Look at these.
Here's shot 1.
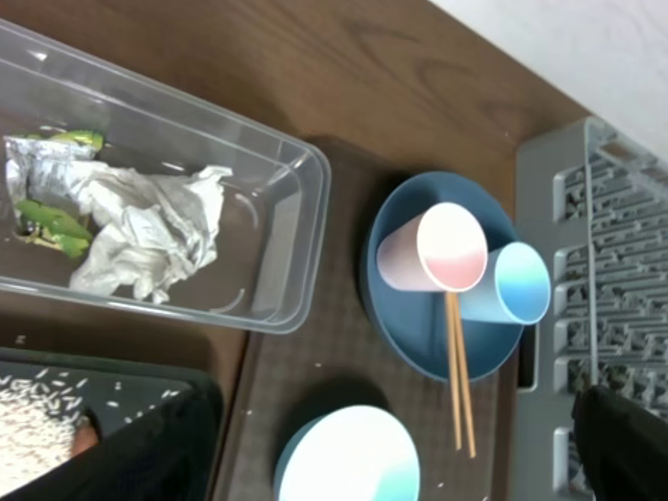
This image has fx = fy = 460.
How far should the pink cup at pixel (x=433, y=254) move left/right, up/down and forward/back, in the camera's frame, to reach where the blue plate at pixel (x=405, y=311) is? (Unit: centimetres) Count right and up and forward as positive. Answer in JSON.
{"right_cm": -2.2, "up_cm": -5.8, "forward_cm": 6.2}

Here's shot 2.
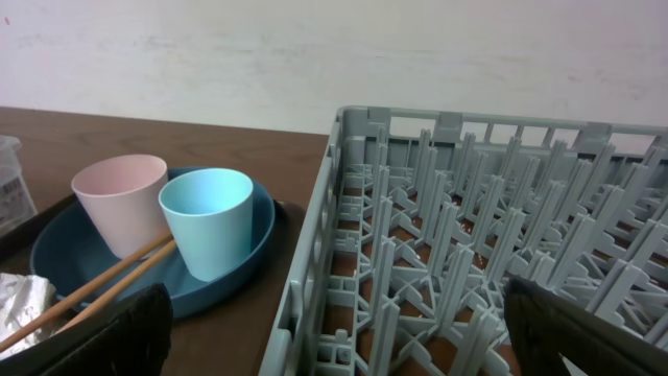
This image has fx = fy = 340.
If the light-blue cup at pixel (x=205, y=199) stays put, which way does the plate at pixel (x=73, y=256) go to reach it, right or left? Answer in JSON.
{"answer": "right"}

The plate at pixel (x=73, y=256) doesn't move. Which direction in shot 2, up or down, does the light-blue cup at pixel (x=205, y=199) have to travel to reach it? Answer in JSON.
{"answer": "down"}

